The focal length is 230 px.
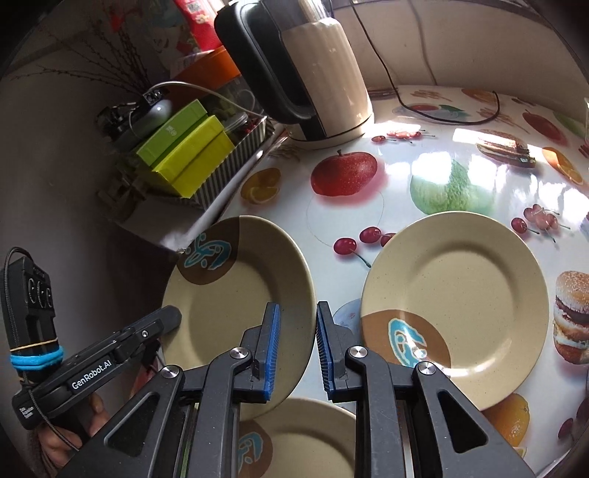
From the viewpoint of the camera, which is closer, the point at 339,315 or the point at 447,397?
the point at 447,397

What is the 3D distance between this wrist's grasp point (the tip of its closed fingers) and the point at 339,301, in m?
0.058

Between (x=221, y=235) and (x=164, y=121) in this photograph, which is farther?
(x=164, y=121)

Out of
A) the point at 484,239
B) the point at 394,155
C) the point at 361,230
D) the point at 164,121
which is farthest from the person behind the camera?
the point at 164,121

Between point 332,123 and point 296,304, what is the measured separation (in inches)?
9.76

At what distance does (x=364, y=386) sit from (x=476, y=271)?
133 mm

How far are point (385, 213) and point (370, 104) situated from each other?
0.197 metres

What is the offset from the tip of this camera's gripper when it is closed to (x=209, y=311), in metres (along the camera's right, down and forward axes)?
(-0.064, 0.009, 0.028)

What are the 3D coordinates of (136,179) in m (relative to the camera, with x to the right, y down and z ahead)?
(-0.466, -0.208, 0.526)

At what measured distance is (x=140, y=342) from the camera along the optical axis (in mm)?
125

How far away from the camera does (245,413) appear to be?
0.334 ft

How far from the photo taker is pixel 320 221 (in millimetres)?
227

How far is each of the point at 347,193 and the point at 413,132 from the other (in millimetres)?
143

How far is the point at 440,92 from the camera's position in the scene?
0.906 ft

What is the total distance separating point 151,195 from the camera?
525 mm

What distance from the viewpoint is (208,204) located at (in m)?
0.351

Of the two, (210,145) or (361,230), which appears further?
(210,145)

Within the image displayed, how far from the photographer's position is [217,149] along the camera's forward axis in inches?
14.61

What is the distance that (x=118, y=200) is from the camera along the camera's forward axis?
2.121 ft

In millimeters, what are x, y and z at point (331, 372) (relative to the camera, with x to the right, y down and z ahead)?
(14, 44, 73)

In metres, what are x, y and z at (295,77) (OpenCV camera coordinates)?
(0.001, -0.205, 0.212)

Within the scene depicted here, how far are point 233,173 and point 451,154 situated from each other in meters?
0.337

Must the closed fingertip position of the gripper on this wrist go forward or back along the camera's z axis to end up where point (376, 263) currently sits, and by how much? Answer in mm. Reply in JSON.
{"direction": "forward", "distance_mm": 28}

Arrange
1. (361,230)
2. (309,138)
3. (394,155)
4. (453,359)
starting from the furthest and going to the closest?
(309,138)
(394,155)
(361,230)
(453,359)

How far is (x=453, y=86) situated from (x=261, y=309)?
0.517 metres

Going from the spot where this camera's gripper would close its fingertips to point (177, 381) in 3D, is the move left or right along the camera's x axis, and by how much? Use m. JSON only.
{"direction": "left", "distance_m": 0.041}

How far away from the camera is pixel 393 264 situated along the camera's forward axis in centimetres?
15.4
